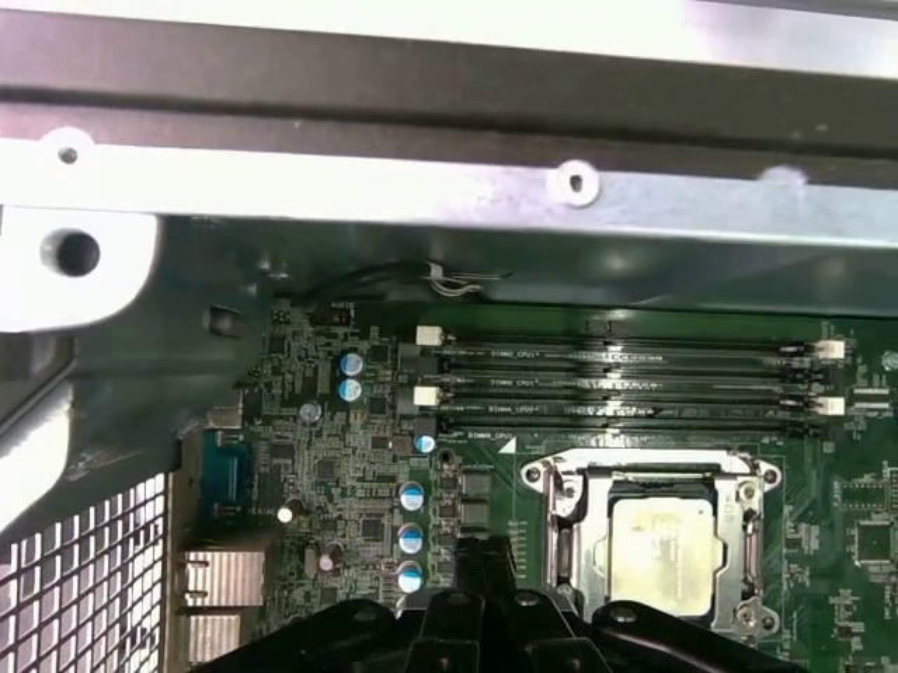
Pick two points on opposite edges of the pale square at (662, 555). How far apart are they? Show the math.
Actual size ~ 4.3 cm
Edges: (608, 555), (719, 555)
Apparent size = 719 - 608 = 111 px
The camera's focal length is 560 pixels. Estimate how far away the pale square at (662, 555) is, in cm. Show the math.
Depth = focal length * actual size / apparent size = 560 * 4.3 / 111 = 21.7 cm
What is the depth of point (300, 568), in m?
0.198
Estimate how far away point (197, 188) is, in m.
0.054
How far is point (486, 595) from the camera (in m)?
0.115
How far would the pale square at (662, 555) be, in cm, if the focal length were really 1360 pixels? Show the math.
Depth = focal length * actual size / apparent size = 1360 * 4.3 / 111 = 52.7 cm
